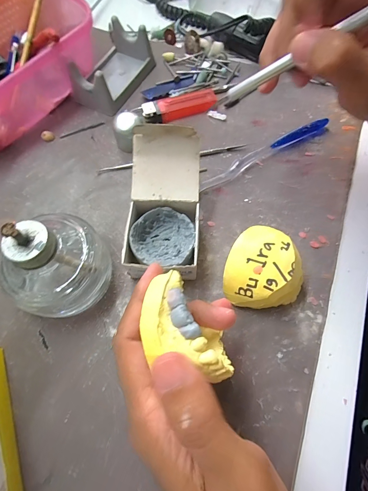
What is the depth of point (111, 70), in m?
0.280
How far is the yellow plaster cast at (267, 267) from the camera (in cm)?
21.1
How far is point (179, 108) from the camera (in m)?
0.287
